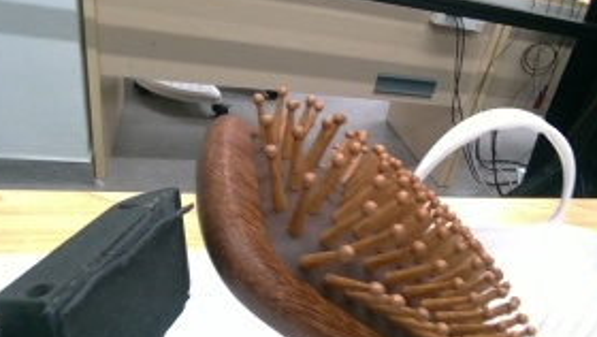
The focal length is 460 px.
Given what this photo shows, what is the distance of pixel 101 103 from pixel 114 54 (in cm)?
14.0

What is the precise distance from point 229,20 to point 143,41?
227mm

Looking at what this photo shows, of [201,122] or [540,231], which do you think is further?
[201,122]

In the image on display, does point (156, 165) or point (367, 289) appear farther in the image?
point (156, 165)

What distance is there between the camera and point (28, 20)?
3.804 ft

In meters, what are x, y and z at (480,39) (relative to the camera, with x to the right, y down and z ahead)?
(0.577, -0.409, 1.411)

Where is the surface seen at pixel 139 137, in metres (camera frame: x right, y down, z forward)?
(-0.540, -0.106, 1.671)

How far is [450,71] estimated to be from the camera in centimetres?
147.0

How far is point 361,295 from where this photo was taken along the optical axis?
9.2 cm

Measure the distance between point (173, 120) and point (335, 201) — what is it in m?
1.81

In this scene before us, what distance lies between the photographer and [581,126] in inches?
48.72

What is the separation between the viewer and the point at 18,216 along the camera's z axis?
34.8 centimetres

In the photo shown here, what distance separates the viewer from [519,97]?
1552 mm

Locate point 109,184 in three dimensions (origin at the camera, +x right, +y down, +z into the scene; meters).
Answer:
(-0.540, 0.047, 1.410)

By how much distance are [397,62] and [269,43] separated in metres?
0.40

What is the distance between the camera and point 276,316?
88 millimetres

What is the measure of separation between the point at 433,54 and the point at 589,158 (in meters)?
0.56

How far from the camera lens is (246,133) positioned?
107mm

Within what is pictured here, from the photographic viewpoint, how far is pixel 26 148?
133.1 centimetres

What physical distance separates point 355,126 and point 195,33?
0.97m

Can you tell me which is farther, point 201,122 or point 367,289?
point 201,122

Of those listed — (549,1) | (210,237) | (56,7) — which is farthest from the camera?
(549,1)

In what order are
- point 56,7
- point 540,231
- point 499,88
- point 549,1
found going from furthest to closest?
point 499,88, point 549,1, point 56,7, point 540,231
